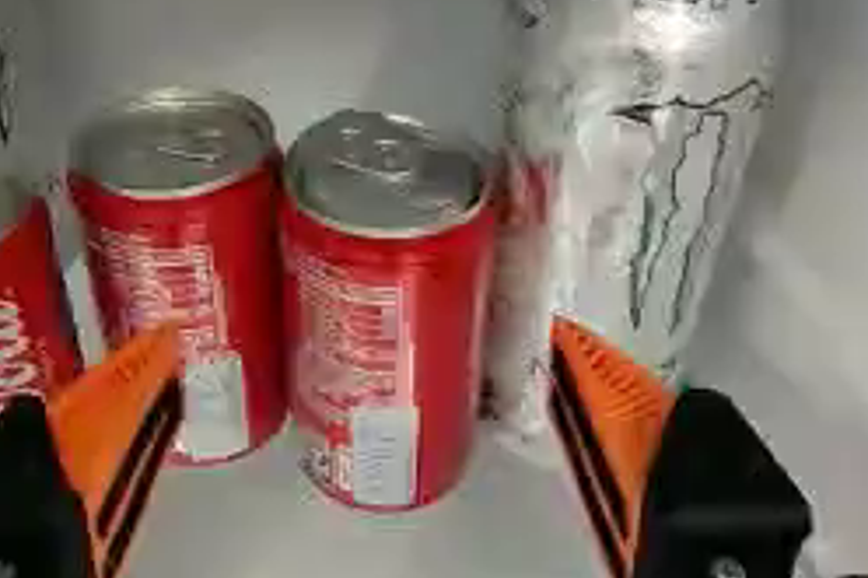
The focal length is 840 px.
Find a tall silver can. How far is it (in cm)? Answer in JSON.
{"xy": [649, 12], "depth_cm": 17.9}
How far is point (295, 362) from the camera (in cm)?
22.7
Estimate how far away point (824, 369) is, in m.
0.219
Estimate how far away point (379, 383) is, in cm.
21.5
